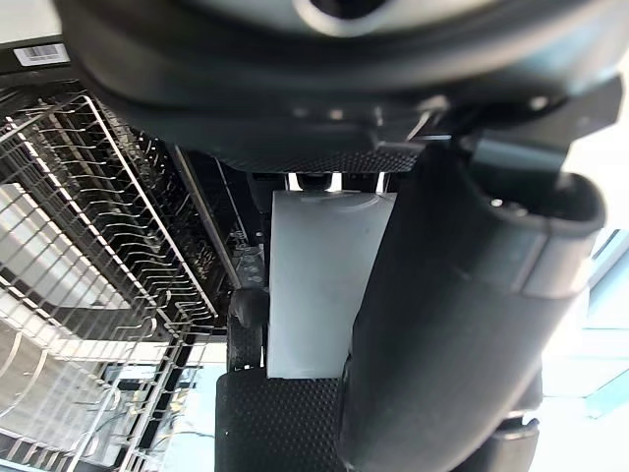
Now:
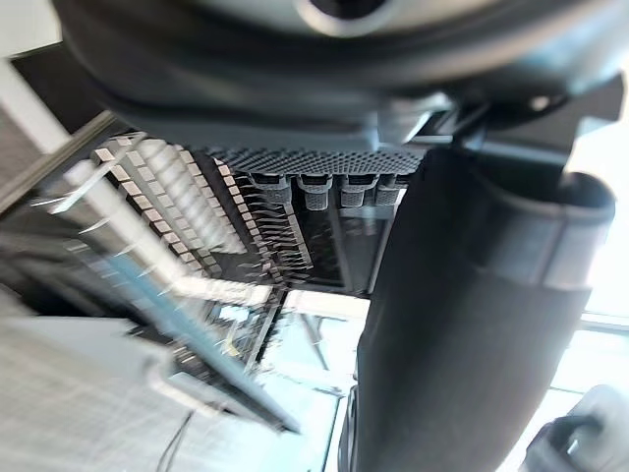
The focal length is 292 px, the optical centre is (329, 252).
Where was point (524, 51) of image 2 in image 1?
on the gripper
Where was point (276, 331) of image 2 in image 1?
[172, 401]
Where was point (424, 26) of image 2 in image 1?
on the gripper
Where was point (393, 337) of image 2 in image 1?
on the gripper
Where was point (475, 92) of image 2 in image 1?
on the gripper
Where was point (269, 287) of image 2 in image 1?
[165, 346]
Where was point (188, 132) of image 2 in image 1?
on the gripper
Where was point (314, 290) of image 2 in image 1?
[223, 341]
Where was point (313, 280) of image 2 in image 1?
[219, 330]
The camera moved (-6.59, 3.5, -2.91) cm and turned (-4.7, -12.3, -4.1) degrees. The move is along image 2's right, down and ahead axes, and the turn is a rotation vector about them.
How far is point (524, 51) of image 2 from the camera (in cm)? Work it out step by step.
Same point in image 1: it moves with the camera, so can't triangulate
Depth ≈ 3.8 cm
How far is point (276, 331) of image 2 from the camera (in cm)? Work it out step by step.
Same point in image 1: (172, 401)
Lens distortion: small
With the camera's turn undone = (172, 401) rotated by (4.7, 12.3, 4.1) degrees = (241, 353)
Disparity in x = 241 - 276 = -35 px
Pixels from centre = 241 - 329 = -88 px
Depth = (focal length × move right - pixels from centre × move ahead) / disparity = (292 × (-6.59) - (-88) × (-2.91)) / (-35) = (-1924.28 - 256.08) / (-35) = -2180.36 / (-35) = 62.3 cm
